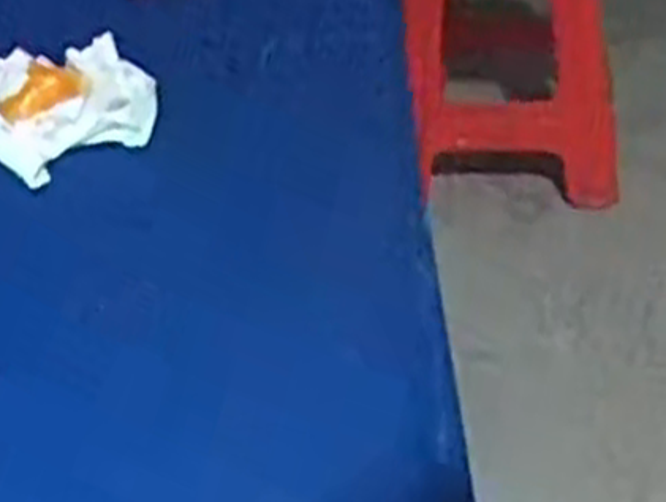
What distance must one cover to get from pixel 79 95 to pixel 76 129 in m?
0.029

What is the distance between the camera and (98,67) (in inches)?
36.76

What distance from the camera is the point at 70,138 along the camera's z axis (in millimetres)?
874

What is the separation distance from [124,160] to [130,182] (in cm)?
1.7

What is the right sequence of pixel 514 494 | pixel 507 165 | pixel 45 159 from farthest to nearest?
pixel 507 165 > pixel 514 494 > pixel 45 159

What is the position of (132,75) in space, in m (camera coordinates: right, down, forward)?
(-0.149, -0.131, 0.927)

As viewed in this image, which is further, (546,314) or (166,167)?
(546,314)

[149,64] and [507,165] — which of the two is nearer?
[149,64]

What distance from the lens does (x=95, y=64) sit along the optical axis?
36.93 inches

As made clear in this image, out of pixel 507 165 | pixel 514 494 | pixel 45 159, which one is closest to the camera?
pixel 45 159

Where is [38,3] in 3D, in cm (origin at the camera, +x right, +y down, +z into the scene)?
(-20.8, -17.5, 88.6)

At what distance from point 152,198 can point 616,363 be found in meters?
1.172

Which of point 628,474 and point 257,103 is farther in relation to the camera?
point 628,474

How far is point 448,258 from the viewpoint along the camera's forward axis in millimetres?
1910

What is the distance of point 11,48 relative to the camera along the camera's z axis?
2.943ft

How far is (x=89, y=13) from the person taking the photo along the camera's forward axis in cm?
89.0

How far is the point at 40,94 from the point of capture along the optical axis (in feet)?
2.891

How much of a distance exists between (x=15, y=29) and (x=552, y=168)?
1.102 meters

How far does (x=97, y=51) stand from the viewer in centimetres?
93.8

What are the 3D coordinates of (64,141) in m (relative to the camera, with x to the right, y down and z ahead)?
(-0.187, -0.076, 0.873)

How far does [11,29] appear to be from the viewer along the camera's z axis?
0.909 m

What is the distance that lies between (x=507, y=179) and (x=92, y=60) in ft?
3.601

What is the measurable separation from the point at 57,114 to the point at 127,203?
79 millimetres
